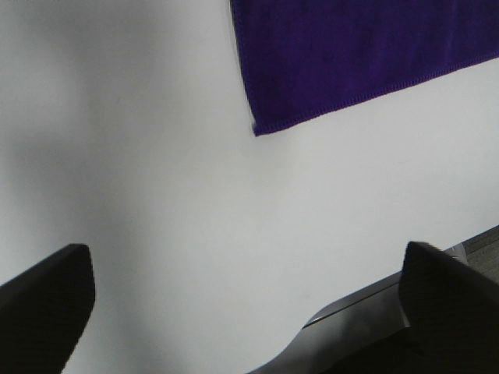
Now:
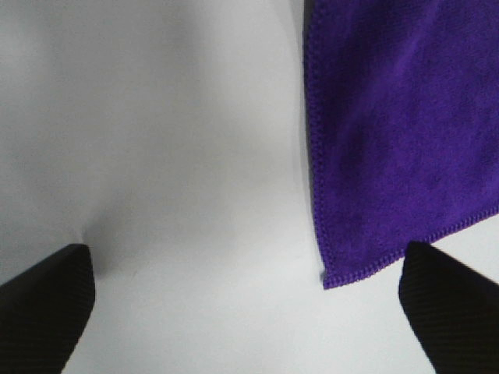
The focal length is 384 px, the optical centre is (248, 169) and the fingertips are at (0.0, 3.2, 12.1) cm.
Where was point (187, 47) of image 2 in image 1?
out of view
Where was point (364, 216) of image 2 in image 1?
[279, 81]
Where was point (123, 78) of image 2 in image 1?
out of view
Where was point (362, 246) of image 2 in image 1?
[280, 103]
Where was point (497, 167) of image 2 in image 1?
[376, 53]
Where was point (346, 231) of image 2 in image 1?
[267, 90]
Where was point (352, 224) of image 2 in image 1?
[271, 85]
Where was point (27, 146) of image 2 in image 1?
out of view
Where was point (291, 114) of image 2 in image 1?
out of view
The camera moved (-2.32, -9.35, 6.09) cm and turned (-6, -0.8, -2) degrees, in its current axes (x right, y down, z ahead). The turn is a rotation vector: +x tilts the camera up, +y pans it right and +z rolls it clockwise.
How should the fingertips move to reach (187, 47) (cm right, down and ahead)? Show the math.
Match in image 1: out of view, so can't triangulate
Depth ≈ 10.9 cm
Right of the camera = (x − centre x) × depth / focal length = (187 − 248) × 10.9 / 384 = -1.7 cm
Down from the camera = (y − centre y) × depth / focal length = (47 − 169) × 10.9 / 384 = -3.5 cm
Offset = (right, down, depth) − fingertips = (-1.7, -3.5, 10.9) − (0.0, 3.2, 12.1) = (-1.7, -6.7, -1.2) cm
Between the fingers? no
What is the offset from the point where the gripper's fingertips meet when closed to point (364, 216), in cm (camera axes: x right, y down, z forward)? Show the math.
Match in image 1: (279, 81)
Lens distortion: small
Corrected for the turn = (279, 81) rotated by (6, 0.8, 2) degrees = (289, 39)
Shift in y = 39 − 216 = -177 px
Pixels from centre = 39 − 169 = -130 px
Depth = (focal length × move down − pixels from centre × move ahead) / shift = (384 × (-9.35) − (-130) × 6.09) / (-177) = (-3590.4 − (-791.7)) / (-177) = -2798.7 / (-177) = 15.8 cm
Right of the camera = (x − centre x) × depth / focal length = (364 − 248) × 15.8 / 384 = 4.8 cm
Down from the camera = (y − centre y) × depth / focal length = (216 − 169) × 15.8 / 384 = 1.9 cm
Offset = (right, down, depth) − fingertips = (4.8, 1.9, 15.8) − (0.0, 3.2, 12.1) = (4.8, -1.3, 3.7) cm
Between the fingers? no
